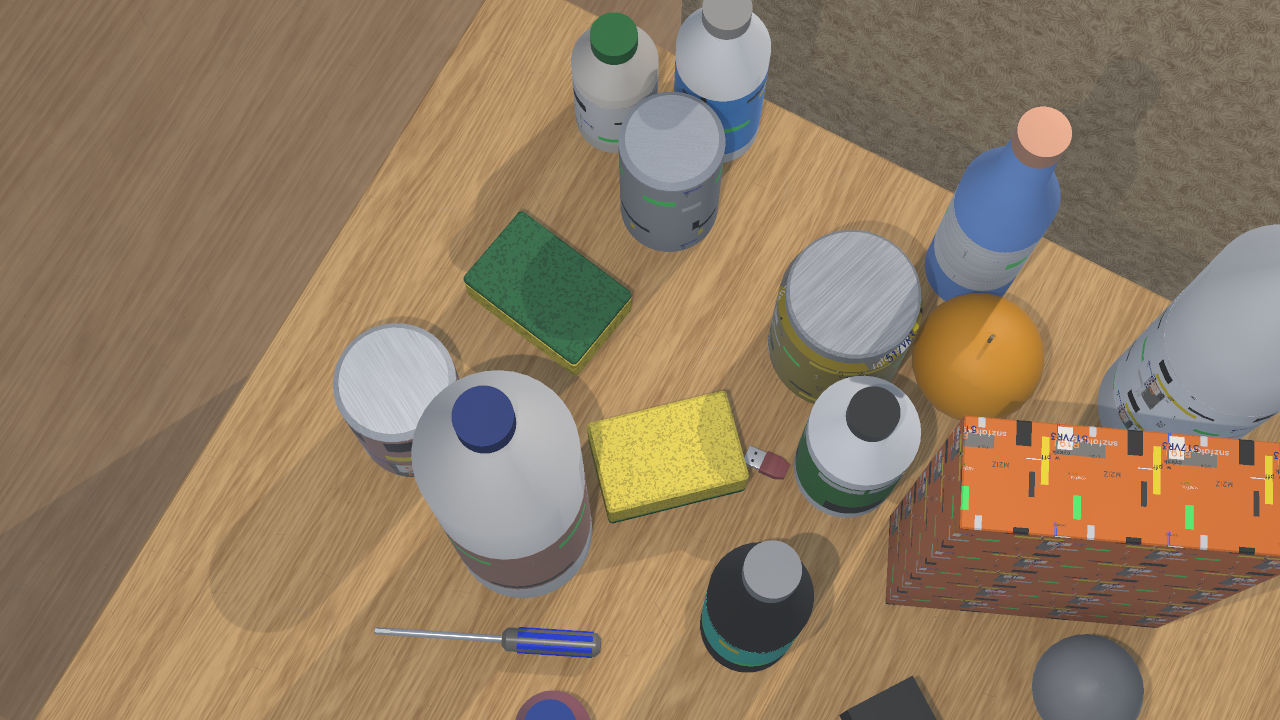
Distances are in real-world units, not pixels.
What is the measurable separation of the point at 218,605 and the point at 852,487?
0.412 metres

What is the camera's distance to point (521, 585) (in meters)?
1.074

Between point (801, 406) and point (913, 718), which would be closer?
point (913, 718)

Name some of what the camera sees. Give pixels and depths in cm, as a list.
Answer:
- bottle [1000, 209]: 102.8 cm
- jar [844, 312]: 105.7 cm

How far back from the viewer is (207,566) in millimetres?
1133

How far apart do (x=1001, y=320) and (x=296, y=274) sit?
47.28 inches

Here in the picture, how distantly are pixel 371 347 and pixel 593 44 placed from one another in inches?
9.20

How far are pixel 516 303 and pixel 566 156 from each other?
0.411ft

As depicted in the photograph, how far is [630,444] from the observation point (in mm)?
1113

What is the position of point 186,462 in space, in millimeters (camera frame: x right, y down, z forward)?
(-529, 120, 2051)

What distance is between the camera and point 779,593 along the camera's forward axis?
896 millimetres

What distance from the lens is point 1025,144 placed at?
3.158ft

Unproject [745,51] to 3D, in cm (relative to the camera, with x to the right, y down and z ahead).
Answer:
(6.4, -18.9, 107.4)

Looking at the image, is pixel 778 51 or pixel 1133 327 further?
pixel 778 51

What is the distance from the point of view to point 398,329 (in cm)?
106.1

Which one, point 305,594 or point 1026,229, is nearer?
point 1026,229

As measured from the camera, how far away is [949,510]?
0.899 metres

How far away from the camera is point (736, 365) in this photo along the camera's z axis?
1.169 m
